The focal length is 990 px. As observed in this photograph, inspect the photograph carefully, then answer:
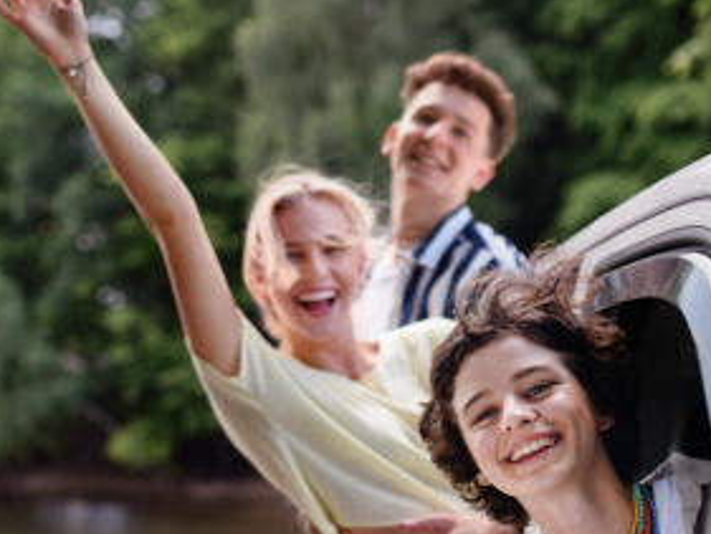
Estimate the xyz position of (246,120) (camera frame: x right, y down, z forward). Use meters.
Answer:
(-2.64, -3.55, 24.50)

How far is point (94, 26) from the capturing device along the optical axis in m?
31.5

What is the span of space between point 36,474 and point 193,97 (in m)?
14.0

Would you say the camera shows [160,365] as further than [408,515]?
Yes

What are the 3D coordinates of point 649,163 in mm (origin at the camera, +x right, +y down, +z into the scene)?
(6056, -2129, 20468)

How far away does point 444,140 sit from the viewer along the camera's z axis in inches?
128

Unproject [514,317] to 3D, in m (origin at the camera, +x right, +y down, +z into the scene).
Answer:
(0.25, 0.08, 1.54)

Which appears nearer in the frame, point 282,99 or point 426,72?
point 426,72

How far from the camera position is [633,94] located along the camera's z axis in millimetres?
21319

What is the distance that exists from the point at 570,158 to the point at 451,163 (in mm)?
21150

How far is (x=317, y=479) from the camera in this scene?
1.94m

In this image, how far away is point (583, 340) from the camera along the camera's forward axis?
154cm

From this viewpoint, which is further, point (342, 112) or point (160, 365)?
point (160, 365)

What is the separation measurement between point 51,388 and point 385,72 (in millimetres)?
13223

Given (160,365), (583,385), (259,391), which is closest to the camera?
(583,385)

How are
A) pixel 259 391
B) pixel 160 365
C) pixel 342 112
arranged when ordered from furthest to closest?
pixel 160 365
pixel 342 112
pixel 259 391

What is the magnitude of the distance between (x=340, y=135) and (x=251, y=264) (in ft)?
65.6

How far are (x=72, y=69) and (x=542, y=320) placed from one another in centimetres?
107

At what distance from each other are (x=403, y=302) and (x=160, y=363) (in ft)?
84.9

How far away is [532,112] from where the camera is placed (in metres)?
22.3

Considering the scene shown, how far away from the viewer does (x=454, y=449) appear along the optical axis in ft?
5.49

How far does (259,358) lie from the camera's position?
196 centimetres

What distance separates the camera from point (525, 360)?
1497 mm
